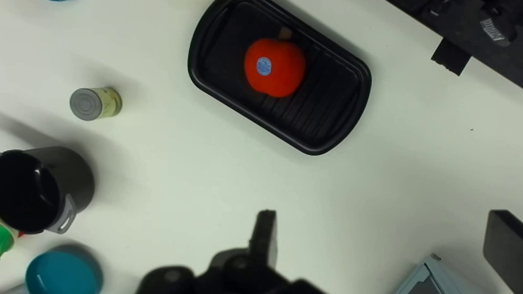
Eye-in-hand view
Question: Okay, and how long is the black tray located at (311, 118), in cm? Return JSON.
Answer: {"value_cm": 25.5}

